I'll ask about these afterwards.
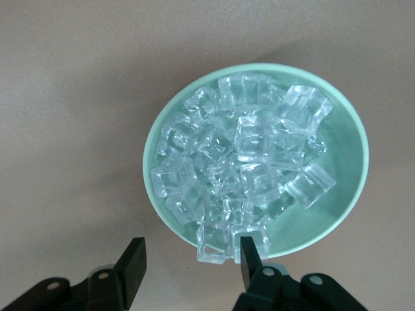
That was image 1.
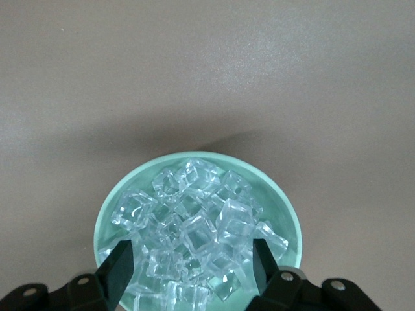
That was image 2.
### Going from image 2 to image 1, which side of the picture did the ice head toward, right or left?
Right.

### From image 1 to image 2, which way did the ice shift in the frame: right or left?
Left.

